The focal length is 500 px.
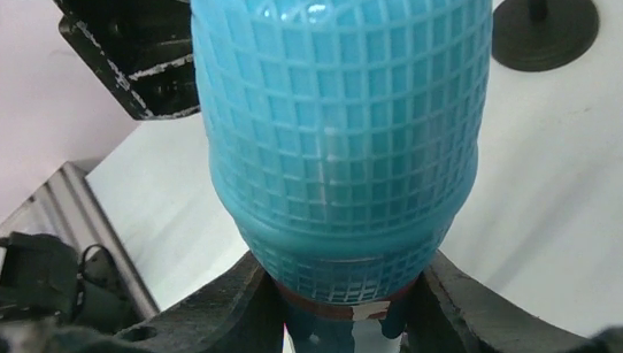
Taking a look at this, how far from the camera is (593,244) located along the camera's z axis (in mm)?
371

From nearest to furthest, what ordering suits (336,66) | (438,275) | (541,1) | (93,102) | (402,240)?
(336,66) < (402,240) < (438,275) < (541,1) < (93,102)

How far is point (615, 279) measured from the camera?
35.1 centimetres

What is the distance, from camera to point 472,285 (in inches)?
3.83

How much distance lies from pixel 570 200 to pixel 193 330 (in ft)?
1.302

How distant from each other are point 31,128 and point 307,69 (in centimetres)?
75.6

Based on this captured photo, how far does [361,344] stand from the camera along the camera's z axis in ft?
0.375

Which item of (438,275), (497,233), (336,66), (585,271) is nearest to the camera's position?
(336,66)

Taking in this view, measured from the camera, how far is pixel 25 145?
71.7cm

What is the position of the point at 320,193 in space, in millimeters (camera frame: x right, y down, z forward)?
(1, 2, 70)

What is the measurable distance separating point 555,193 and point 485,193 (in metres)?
0.059

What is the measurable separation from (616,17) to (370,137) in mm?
520

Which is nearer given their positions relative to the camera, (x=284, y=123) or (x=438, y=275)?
(x=284, y=123)

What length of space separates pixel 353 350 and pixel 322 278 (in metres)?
0.038

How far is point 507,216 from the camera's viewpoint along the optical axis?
41.5cm

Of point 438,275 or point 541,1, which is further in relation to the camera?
point 541,1

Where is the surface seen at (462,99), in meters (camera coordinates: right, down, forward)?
(0.021, -0.011, 0.068)

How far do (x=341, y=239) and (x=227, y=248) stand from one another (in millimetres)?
477

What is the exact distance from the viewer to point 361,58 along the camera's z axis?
5.8 cm

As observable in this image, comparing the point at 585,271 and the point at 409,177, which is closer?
the point at 409,177

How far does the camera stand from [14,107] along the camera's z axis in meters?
0.683

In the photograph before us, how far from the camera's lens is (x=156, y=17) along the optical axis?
0.176 metres

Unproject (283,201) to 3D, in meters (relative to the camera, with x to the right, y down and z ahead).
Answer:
(-0.004, 0.004, 0.073)
